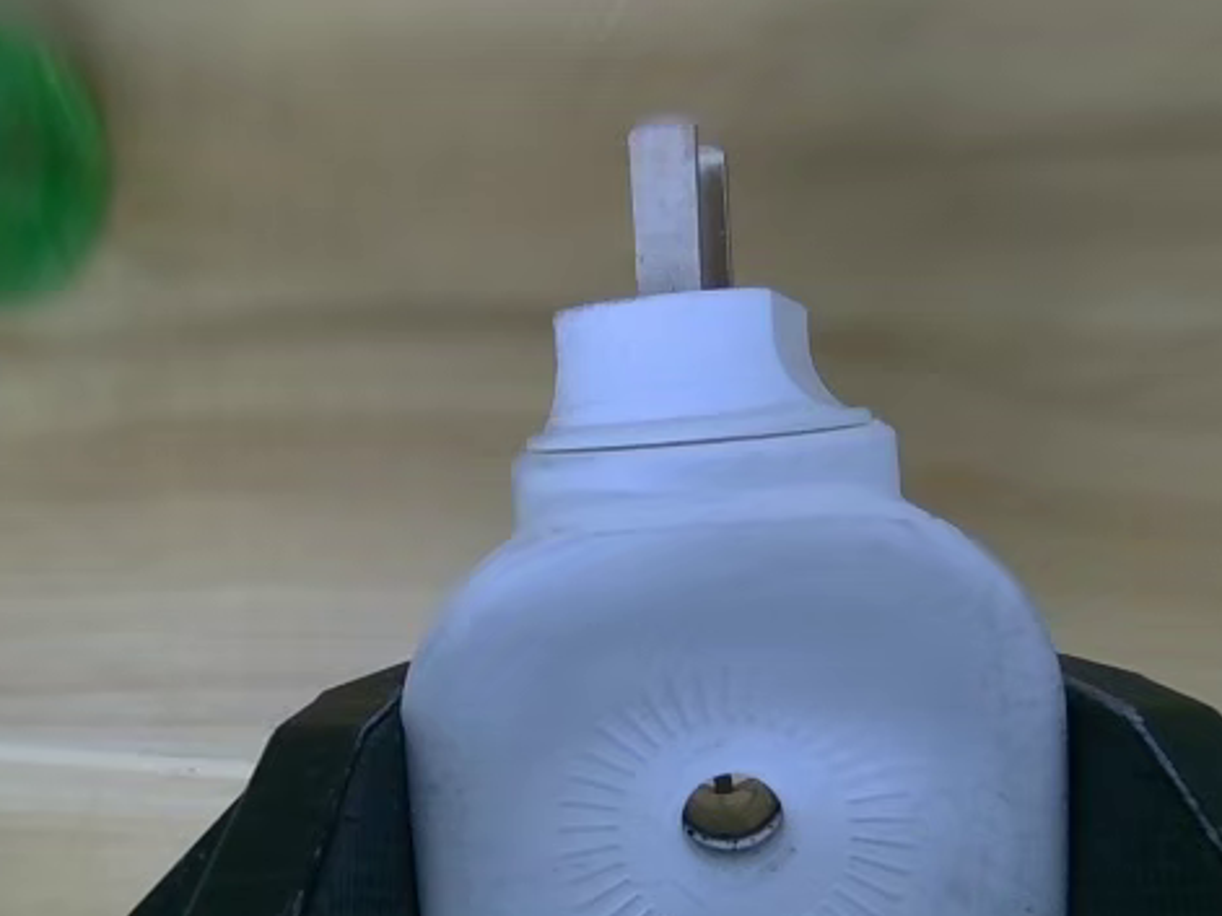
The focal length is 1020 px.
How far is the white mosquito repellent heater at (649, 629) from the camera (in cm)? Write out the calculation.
True size ≈ 5.0 cm
Edges: (426, 639), (1032, 614)
Size in the image = sqrt((1032 - 426)^2 + (639 - 614)^2) = 607 px
Depth = focal length * true size / size in the image = 1020 * 5.0 / 607 = 8.4 cm
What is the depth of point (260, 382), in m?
0.166
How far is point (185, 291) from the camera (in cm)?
16.4
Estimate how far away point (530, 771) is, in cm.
8.6
